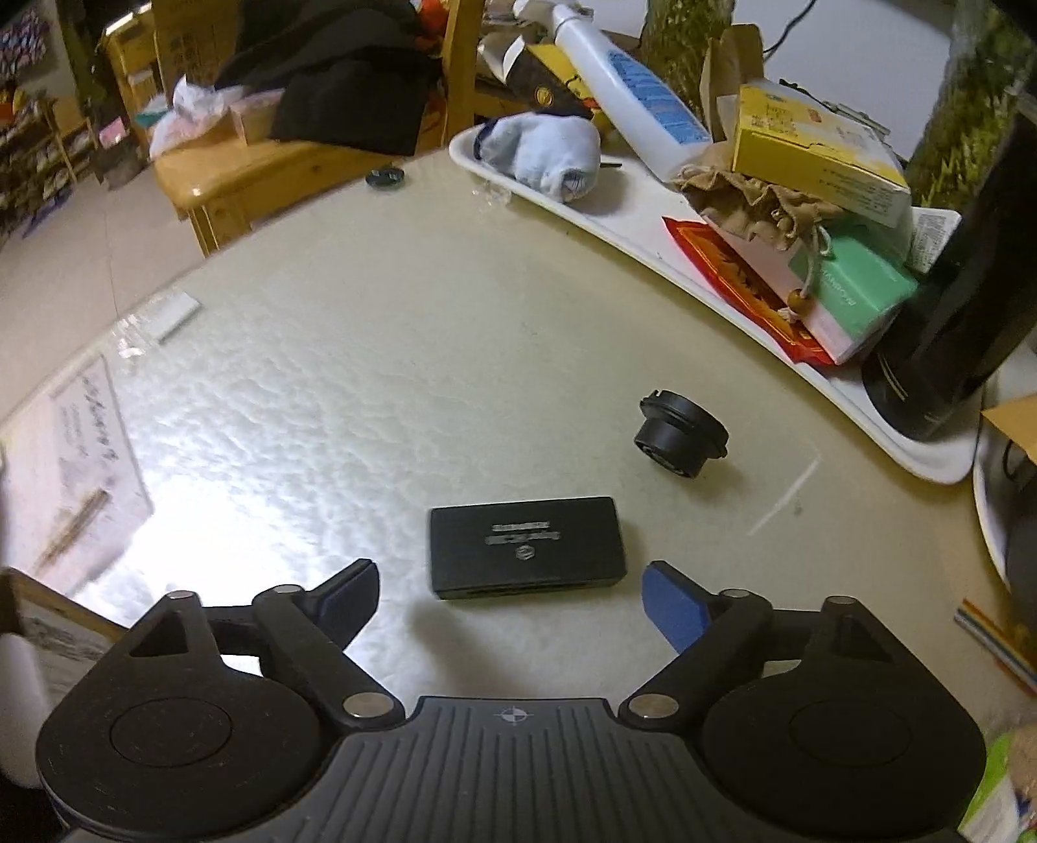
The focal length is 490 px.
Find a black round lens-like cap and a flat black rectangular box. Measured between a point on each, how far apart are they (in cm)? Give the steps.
Black round lens-like cap: at (681, 438), depth: about 17.6 cm
Flat black rectangular box: at (527, 545), depth: about 16.4 cm
Offset in the image plane: about 6.9 cm
Depth offset = 17.6 - 16.4 = 1.2 cm
Distance = sqrt(offset in the image plane^2 + depth offset^2) = sqrt(6.9^2 + 1.2^2) = 7.0 cm
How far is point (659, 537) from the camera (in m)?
0.185
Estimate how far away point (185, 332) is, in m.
0.243
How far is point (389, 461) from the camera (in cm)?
20.1
